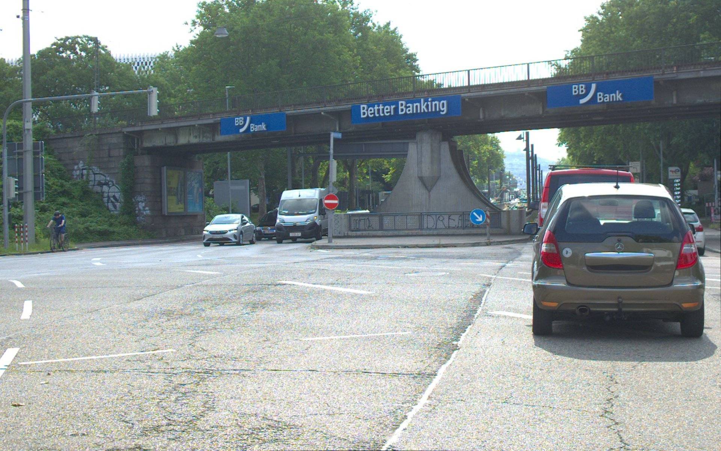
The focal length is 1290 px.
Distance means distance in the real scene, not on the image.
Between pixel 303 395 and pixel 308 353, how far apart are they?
264 centimetres

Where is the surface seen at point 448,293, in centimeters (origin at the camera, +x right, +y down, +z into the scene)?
(136, 108, 1929)

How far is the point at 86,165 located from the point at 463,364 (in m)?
68.9

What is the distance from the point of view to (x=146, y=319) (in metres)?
16.3

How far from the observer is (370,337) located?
14319mm

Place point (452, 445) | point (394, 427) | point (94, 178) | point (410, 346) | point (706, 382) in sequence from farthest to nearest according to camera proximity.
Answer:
point (94, 178)
point (410, 346)
point (706, 382)
point (394, 427)
point (452, 445)

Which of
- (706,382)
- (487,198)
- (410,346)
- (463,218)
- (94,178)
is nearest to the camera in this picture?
(706,382)

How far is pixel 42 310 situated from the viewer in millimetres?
18061

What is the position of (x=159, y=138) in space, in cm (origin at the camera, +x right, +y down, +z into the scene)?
(-1162, -481, 7520)

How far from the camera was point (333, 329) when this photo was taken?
1518 centimetres

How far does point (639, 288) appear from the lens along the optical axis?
520 inches

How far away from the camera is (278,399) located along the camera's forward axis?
34.0 feet

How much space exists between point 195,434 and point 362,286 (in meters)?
11.9

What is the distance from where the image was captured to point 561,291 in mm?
13447

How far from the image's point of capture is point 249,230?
58.2m

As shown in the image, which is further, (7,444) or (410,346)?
(410,346)

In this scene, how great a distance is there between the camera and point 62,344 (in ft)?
45.4

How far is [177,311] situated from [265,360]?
4.88m

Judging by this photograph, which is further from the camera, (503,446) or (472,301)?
(472,301)

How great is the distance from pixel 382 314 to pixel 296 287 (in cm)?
431

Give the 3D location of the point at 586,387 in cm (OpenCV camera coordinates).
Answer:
(193, 140, 1090)

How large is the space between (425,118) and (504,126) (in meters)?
5.01

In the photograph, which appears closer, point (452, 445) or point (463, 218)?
point (452, 445)
